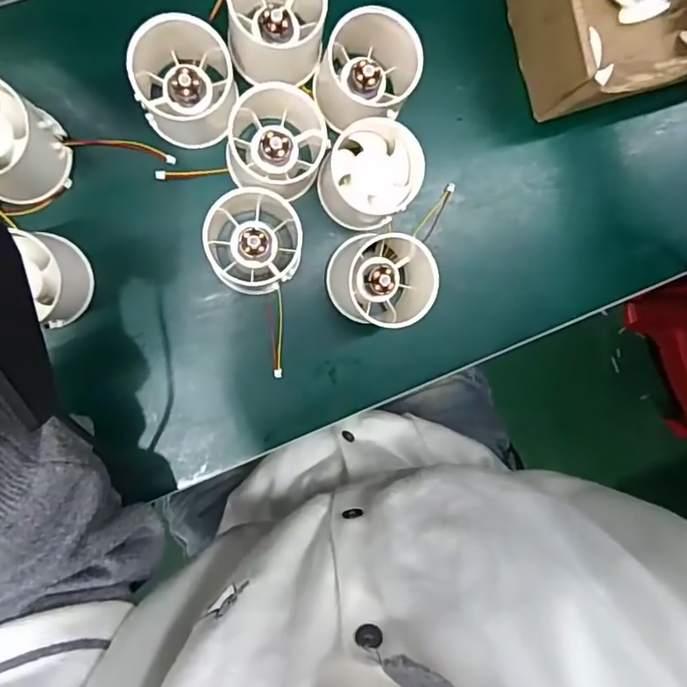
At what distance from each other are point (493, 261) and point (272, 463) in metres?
0.263

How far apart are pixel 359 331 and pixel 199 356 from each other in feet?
0.336

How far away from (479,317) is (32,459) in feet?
0.887

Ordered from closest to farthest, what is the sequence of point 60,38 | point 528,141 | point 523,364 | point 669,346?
point 60,38 < point 528,141 < point 669,346 < point 523,364

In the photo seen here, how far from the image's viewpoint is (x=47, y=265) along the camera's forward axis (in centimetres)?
28.9

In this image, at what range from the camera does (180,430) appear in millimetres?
344

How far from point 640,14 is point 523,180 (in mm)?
128

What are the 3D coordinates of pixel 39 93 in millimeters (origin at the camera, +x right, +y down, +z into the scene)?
(-175, -145, 318)

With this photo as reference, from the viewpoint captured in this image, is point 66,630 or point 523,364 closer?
point 66,630

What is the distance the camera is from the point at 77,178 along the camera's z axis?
1.060 feet

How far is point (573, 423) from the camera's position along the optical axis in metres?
1.361

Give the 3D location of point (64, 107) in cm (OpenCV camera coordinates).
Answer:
(-16.3, -13.8, 32.1)

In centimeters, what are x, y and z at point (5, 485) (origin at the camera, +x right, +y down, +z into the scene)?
(-13.3, 5.6, 21.6)

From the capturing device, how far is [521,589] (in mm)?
251

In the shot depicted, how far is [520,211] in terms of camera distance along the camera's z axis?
14.46 inches

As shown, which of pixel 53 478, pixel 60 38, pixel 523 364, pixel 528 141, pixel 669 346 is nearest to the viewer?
pixel 53 478

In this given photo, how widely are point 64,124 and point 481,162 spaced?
255 millimetres

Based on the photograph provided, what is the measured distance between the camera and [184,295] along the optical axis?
339mm

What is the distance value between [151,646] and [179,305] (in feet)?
0.605

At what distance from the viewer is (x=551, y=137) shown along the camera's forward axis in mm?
359

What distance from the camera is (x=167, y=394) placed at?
1.118 feet

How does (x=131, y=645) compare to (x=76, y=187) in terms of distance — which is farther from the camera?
(x=76, y=187)

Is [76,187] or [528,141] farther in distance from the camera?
[528,141]
